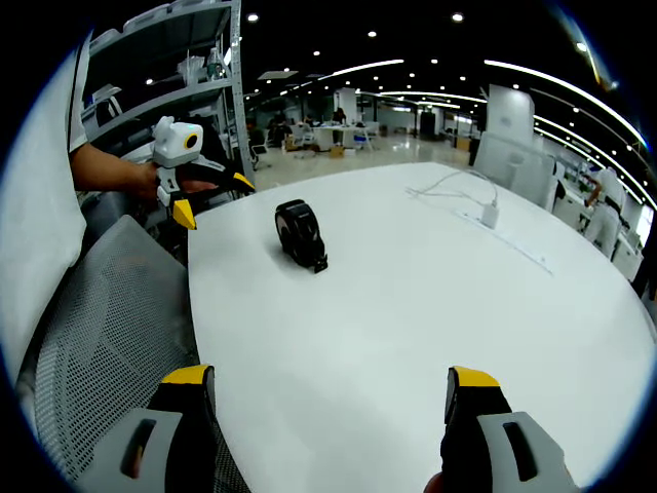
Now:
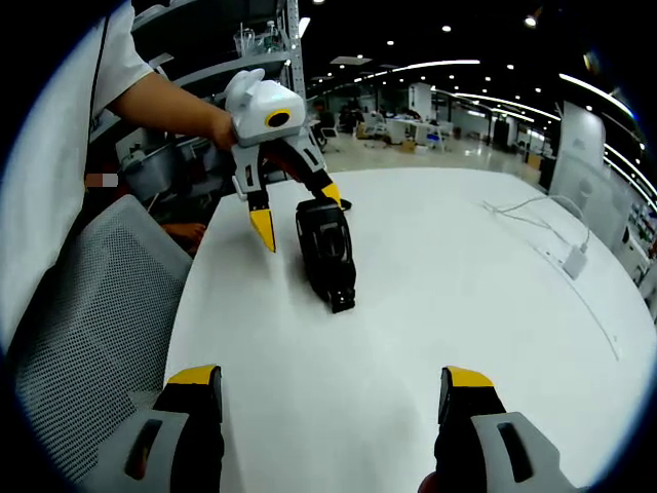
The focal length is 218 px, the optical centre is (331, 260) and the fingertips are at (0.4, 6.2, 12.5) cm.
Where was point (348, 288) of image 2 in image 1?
[321, 255]
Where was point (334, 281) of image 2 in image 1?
[311, 252]
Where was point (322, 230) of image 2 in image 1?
[300, 218]
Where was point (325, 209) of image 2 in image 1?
[299, 205]
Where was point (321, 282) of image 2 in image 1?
[303, 254]
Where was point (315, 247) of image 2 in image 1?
[297, 230]
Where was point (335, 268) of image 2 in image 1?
[309, 245]
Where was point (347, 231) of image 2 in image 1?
[314, 218]
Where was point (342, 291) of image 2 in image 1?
[317, 258]
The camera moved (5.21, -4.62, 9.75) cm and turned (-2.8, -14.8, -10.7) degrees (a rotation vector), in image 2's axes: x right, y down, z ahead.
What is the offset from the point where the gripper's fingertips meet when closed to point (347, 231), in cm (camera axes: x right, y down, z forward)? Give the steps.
Same point in image 1: (314, 218)
Lens distortion: small
Corrected for the turn = (314, 218) rotated by (2.8, 14.8, 10.7) degrees = (380, 209)
Shift in x = 380 - 347 = 33 px
Pixels from centre = 380 - 331 = 49 px
Depth = (focal length * move right - pixels from centre * move ahead) / shift = (218 * 5.21 - 49 * 9.75) / 33 = (1135.78 - 477.75) / 33 = 658.03 / 33 = 19.9 cm
Right of the camera = (x - centre x) * depth / focal length = (347 - 331) * 19.9 / 218 = 1.5 cm
Down from the camera = (y - centre y) * depth / focal length = (231 - 260) * 19.9 / 218 = -2.6 cm
From the fingertips = (right, down, depth) - fingertips = (1.5, -2.6, 19.9) - (0.4, 6.2, 12.5) = (1.1, -8.8, 7.4) cm
Would the fingertips close on that exact spot? no
